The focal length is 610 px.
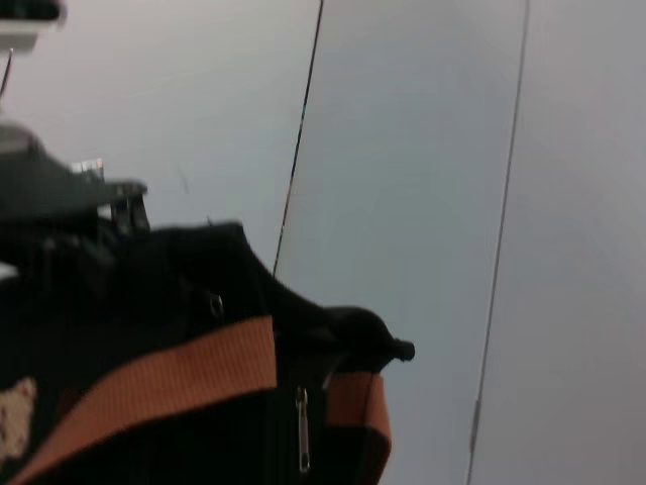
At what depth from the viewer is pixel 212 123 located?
2.719 ft

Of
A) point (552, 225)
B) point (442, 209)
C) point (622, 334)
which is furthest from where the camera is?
point (442, 209)

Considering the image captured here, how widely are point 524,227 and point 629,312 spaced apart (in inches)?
4.99

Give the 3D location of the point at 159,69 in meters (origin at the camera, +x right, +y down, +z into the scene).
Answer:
(-0.218, -0.224, 0.790)

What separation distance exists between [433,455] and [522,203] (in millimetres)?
252

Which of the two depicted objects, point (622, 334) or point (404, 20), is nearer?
point (622, 334)

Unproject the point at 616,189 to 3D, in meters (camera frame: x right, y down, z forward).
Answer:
(0.238, -0.045, 0.514)

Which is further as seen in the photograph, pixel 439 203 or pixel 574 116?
pixel 439 203

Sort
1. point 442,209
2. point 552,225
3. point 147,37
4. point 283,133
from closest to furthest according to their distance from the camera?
point 552,225 < point 442,209 < point 147,37 < point 283,133

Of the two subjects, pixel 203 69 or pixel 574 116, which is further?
pixel 203 69

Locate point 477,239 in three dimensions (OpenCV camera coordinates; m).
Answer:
(0.147, -0.004, 0.609)

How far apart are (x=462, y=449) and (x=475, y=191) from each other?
0.25m

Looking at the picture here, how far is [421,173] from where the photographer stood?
697 mm

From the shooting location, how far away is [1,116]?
0.68 metres

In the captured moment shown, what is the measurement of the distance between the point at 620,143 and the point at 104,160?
564 millimetres

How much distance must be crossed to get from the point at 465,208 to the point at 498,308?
0.382 ft

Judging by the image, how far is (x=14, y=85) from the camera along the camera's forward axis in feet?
2.27

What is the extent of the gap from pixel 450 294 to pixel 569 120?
19.8 centimetres

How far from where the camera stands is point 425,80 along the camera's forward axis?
734 millimetres

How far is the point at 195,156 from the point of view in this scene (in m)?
0.81

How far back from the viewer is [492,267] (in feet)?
1.93

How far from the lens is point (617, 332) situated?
482 mm

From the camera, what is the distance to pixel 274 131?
884mm
